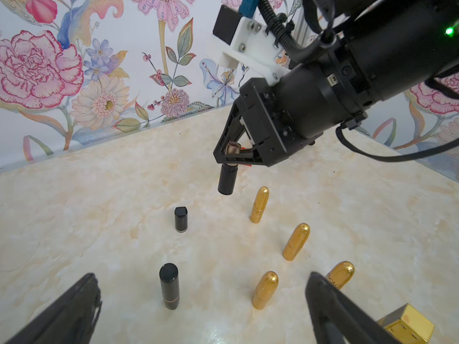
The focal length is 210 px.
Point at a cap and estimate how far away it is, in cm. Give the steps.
Pixel: (181, 219)
Opposite edges: (180, 206), (181, 232)
Apparent size = √((181 - 180)² + (232 - 206)²) = 26 px
Actual size ≈ 4.2 cm
Depth = focal length · actual size / apparent size = 210 · 4.2 / 26 = 33.9 cm
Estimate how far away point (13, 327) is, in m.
0.248
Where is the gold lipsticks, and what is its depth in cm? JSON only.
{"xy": [258, 204], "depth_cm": 33.9}
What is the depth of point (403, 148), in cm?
59.6
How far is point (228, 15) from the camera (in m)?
0.192
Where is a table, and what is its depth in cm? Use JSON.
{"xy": [34, 227], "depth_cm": 34.1}
